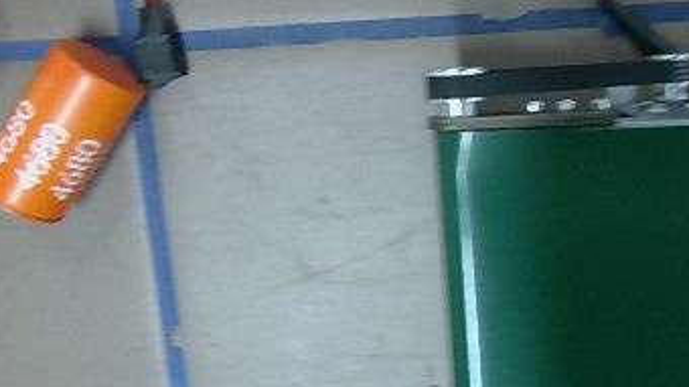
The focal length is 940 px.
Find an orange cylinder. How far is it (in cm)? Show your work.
Pixel: (71, 114)
Edges: (8, 212), (108, 55)
Apparent size = √((108 - 8)² + (212 - 55)²) = 186 px
True size ≈ 8.6 cm
Distance from the camera = focal length · true size / apparent size = 940 · 8.6 / 186 = 43.5 cm
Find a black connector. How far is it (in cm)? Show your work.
Pixel: (157, 47)
Edges: (141, 7), (167, 84)
Apparent size = √((167 - 141)² + (84 - 7)²) = 81 px
True size ≈ 3.8 cm
Distance from the camera = focal length · true size / apparent size = 940 · 3.8 / 81 = 44.1 cm
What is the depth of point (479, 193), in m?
0.40
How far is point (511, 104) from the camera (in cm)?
43.8
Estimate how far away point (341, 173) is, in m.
0.47
